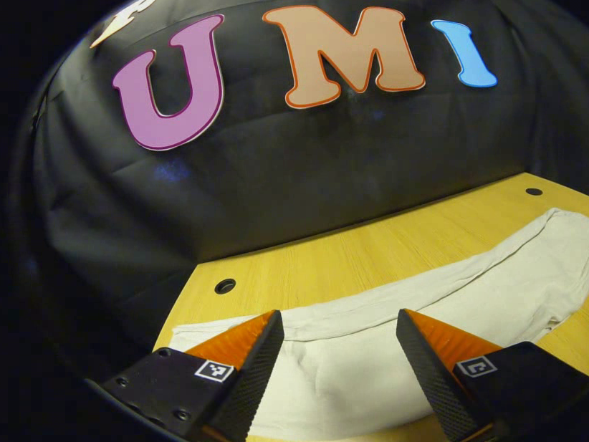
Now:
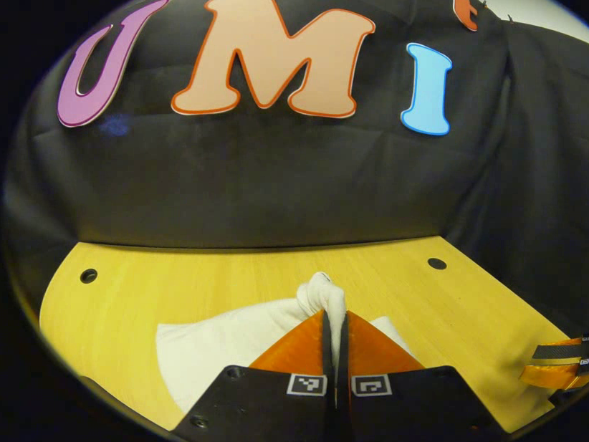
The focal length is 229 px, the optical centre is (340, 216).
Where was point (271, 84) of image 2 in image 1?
[359, 73]
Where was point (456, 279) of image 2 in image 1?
[555, 199]
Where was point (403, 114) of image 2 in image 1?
[460, 76]
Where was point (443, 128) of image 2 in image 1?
[493, 79]
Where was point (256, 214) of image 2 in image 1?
[382, 182]
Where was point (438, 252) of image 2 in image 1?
[531, 183]
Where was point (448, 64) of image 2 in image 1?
[467, 30]
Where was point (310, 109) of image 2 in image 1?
[395, 86]
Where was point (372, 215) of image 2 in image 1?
[470, 164]
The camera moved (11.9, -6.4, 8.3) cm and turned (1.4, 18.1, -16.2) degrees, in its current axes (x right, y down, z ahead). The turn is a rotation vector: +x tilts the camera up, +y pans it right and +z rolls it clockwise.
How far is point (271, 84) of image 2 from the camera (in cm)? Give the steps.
Match in image 1: (359, 73)
Lens distortion: too large to triangulate
Estimated depth ≈ 31.4 cm
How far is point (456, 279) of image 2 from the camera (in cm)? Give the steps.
Match in image 1: (555, 199)
Lens distortion: too large to triangulate
Estimated depth ≈ 47.3 cm
